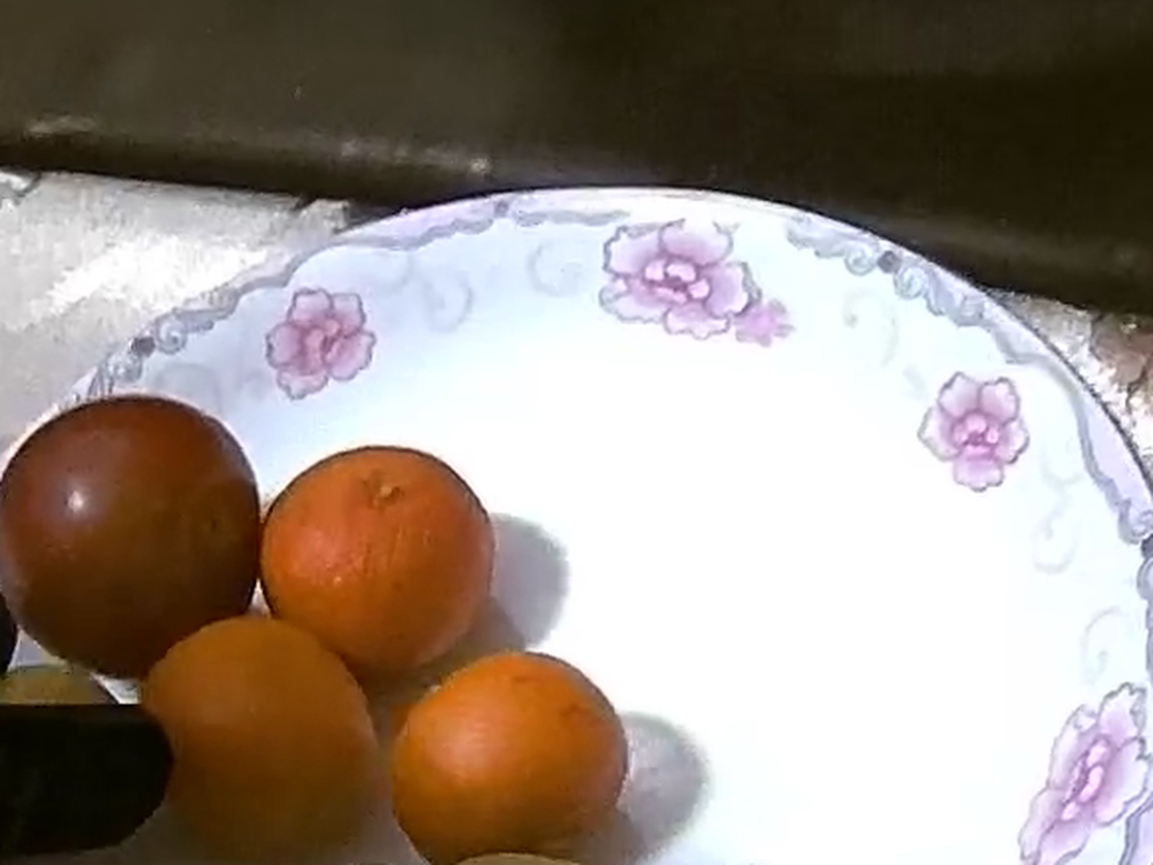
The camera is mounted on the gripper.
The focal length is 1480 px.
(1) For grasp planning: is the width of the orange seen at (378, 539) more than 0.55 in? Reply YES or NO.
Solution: YES
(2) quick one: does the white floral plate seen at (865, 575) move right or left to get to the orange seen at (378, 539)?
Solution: left
